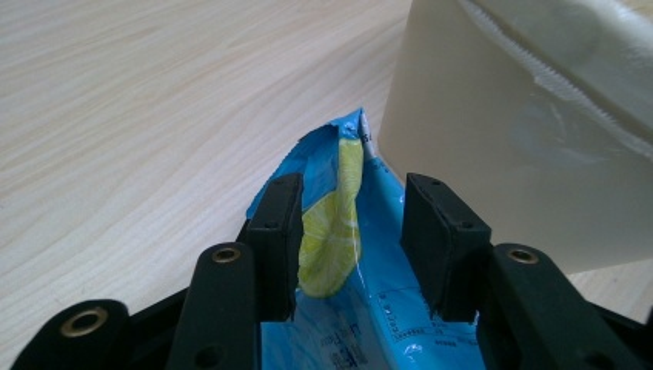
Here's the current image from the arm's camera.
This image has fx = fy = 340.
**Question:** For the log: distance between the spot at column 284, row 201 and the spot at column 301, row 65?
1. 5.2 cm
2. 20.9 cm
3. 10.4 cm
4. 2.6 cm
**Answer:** 2. 20.9 cm

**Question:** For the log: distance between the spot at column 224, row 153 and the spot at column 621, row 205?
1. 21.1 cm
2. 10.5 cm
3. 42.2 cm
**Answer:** 1. 21.1 cm

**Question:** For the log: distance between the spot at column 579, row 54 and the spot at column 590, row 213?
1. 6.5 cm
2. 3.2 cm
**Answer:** 1. 6.5 cm

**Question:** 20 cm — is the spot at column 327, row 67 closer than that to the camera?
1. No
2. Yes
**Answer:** 1. No

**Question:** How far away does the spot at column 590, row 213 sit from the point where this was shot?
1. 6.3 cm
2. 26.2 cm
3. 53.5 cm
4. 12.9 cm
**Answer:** 4. 12.9 cm

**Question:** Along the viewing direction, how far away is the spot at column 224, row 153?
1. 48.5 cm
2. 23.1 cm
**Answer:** 2. 23.1 cm

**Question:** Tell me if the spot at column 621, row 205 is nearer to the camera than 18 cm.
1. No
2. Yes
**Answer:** 2. Yes

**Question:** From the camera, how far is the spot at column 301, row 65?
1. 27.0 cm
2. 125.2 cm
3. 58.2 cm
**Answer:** 1. 27.0 cm

